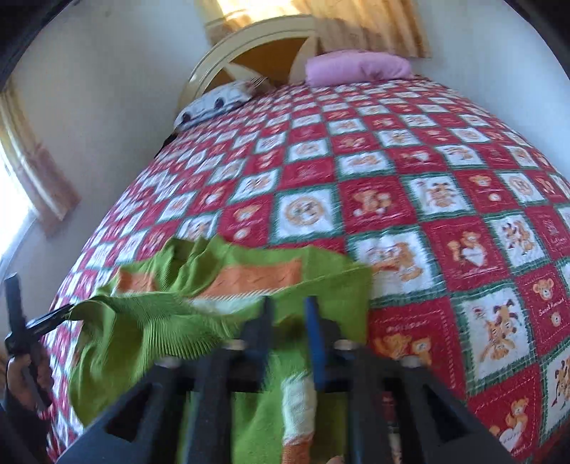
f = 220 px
Prompt: Determine whether point <406, 306> is positioned at a distance of less than 0.1 m from the camera.
Response: no

Prompt: the depth at point <162, 119>, in metres?
Response: Somewhere near 1.415 m.

Prompt: whats closer to the camera point <332, 261> or point <179, 282>
Response: Point <332, 261> is nearer.

Prompt: Point <276, 233> and point <179, 282>: distance, in metres?
Response: It's about 0.143 m.

Prompt: Camera distance of point <124, 279>, in metres?
Response: Point <124, 279> sits about 0.302 m away.

